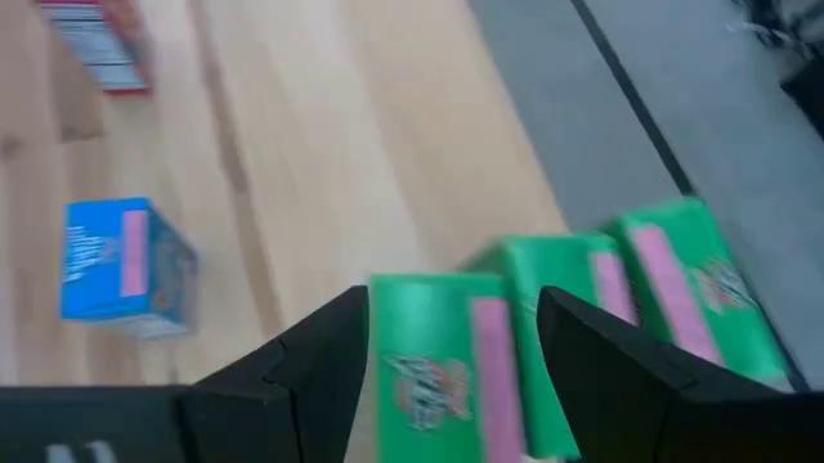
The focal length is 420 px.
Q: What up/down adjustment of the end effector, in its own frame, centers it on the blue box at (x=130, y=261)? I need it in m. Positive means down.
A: 0.046
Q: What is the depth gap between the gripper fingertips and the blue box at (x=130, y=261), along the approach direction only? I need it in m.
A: 0.129
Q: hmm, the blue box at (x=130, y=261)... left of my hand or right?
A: left
